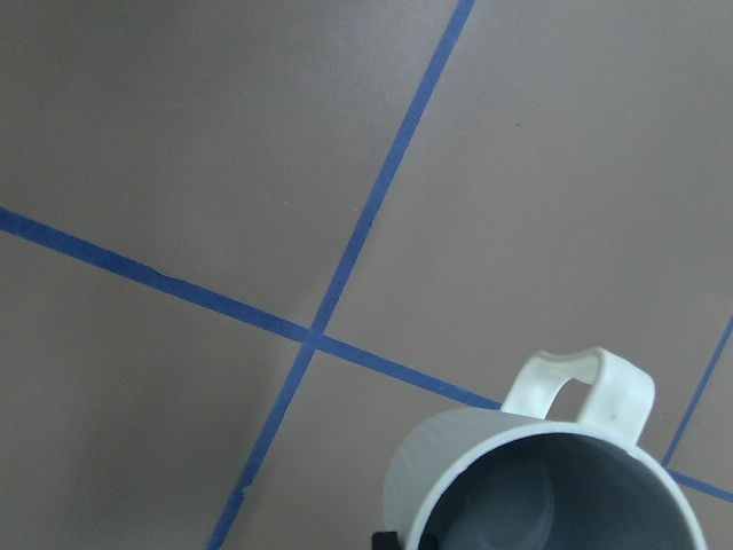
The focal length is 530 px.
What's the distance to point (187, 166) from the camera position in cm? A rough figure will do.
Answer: 28cm
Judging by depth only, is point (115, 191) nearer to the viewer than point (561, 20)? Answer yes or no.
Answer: yes
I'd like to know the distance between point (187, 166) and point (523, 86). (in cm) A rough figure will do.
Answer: 22cm
